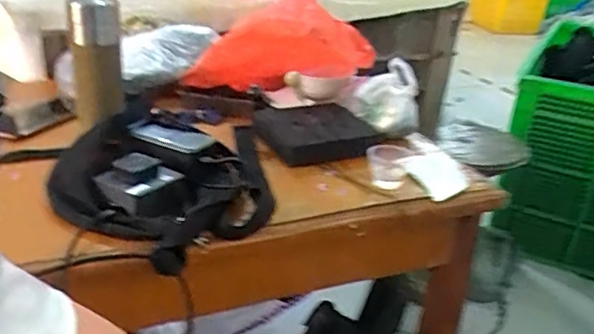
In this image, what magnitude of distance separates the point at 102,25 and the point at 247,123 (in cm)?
25.6

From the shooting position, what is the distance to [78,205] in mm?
605

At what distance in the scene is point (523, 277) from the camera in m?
1.500

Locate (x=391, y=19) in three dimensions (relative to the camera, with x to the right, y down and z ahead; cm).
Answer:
(25.5, -39.8, 148.9)

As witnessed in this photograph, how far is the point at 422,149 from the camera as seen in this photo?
30.96 inches

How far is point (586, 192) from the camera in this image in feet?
4.736

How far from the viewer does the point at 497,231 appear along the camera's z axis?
1.571m

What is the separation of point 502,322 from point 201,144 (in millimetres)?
941

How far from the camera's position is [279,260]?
0.660 metres

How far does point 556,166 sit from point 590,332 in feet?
1.354

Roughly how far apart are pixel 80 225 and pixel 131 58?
443 millimetres

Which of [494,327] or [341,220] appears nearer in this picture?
[341,220]

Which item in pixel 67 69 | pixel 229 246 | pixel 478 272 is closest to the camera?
pixel 229 246

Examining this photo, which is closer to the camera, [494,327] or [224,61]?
[224,61]

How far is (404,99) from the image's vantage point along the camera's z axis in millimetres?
840

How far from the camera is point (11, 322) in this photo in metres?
0.270

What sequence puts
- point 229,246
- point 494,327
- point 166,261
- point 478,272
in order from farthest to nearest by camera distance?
point 478,272 > point 494,327 > point 229,246 > point 166,261

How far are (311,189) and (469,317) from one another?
806 mm

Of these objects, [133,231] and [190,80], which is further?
[190,80]

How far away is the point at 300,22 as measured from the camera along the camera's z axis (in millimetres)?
958

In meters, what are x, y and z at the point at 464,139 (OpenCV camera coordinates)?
(0.383, -0.062, 1.265)

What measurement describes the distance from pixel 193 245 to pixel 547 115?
1.108 meters

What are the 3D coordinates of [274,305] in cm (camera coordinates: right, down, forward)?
(-4.8, 28.8, 115.0)
